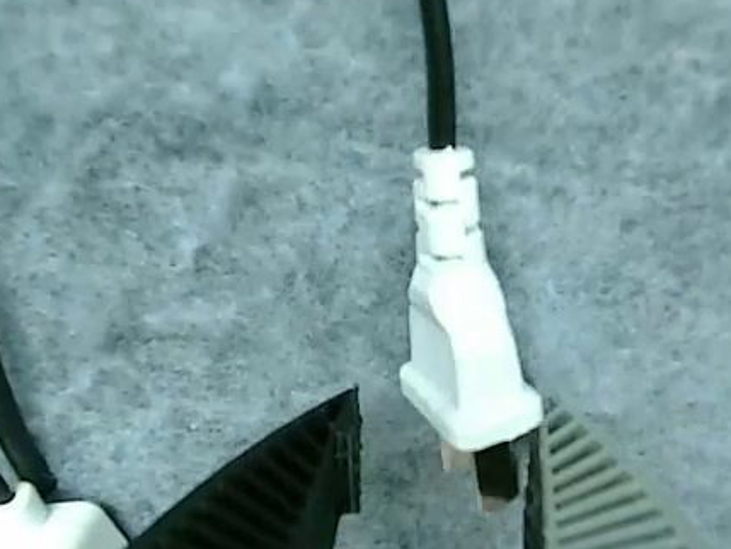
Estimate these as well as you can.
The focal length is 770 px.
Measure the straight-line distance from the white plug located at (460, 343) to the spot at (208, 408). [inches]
2.2
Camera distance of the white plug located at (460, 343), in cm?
11.2
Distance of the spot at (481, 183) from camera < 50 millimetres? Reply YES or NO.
NO
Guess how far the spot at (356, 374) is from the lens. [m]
0.139
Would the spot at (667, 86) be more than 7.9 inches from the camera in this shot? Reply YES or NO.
NO
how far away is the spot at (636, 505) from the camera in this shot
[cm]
9.8
